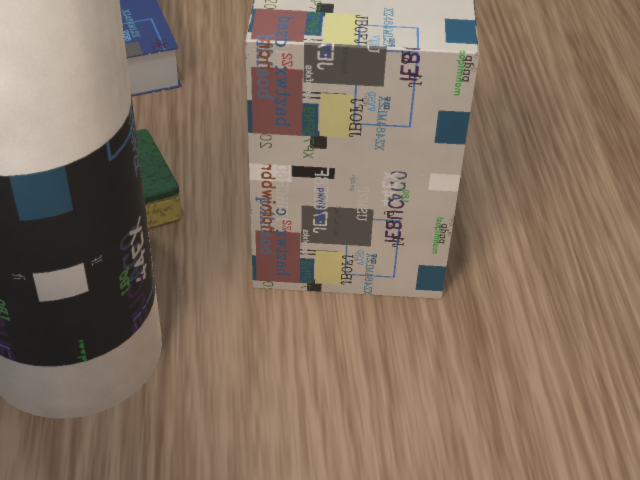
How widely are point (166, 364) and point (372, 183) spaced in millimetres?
138

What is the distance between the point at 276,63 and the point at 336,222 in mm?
100

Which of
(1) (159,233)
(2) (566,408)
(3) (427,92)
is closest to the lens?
(3) (427,92)

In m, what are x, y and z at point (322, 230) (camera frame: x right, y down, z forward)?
(0.001, -0.005, 0.539)

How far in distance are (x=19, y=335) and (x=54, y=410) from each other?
0.055m

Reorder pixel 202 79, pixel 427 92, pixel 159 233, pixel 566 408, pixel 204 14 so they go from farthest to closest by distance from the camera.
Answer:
pixel 204 14
pixel 202 79
pixel 159 233
pixel 566 408
pixel 427 92

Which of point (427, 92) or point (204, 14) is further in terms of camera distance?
point (204, 14)

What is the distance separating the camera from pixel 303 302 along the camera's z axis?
567 mm

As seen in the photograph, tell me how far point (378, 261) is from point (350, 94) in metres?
0.108

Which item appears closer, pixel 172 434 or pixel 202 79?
pixel 172 434

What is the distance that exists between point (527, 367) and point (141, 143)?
25.5 centimetres

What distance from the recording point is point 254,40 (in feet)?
1.515

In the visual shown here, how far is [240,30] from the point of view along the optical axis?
749 millimetres

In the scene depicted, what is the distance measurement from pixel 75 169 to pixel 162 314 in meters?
0.163

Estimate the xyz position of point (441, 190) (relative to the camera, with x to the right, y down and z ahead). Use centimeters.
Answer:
(5.9, -2.4, 51.6)

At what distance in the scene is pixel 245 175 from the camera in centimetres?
63.9

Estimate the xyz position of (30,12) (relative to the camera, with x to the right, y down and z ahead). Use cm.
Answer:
(-9.8, -7.7, 35.7)

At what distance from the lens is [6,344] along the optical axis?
1.562 ft

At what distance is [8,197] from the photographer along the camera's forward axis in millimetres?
409

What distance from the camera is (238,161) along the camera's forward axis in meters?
0.648

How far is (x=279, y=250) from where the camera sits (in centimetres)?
55.1

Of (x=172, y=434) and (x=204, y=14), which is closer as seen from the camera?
(x=172, y=434)

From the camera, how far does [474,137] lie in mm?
670
